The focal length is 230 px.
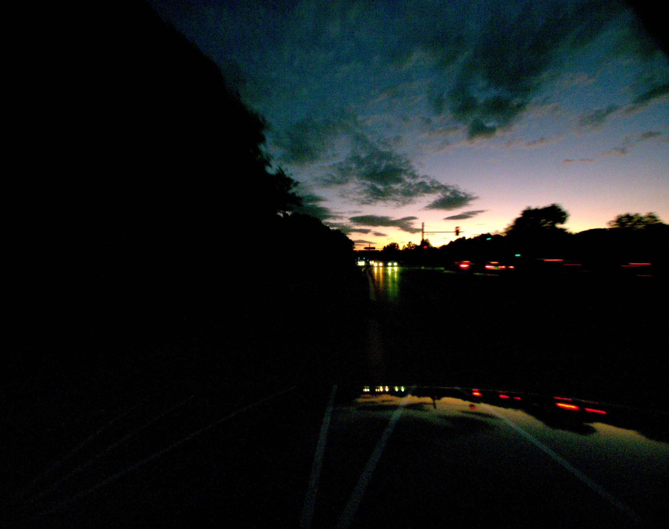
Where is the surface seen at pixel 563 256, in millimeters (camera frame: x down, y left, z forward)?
(-1920, -41103, 42464)

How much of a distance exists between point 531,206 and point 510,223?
44.1 ft

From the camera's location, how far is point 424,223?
35.8 meters

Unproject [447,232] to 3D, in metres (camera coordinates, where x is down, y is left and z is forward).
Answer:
(-5.27, -16.86, 35.43)

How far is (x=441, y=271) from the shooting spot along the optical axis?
89.2 feet

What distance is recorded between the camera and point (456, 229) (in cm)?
3499

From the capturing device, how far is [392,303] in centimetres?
901

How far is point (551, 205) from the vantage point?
40296 millimetres

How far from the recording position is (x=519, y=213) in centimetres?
5139

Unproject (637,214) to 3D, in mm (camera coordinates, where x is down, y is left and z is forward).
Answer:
(-11327, -64610, 50257)

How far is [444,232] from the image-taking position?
35.5m

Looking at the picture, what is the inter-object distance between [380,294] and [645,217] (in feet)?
242

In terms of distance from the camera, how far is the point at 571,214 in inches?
1591

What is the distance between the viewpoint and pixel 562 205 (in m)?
40.2
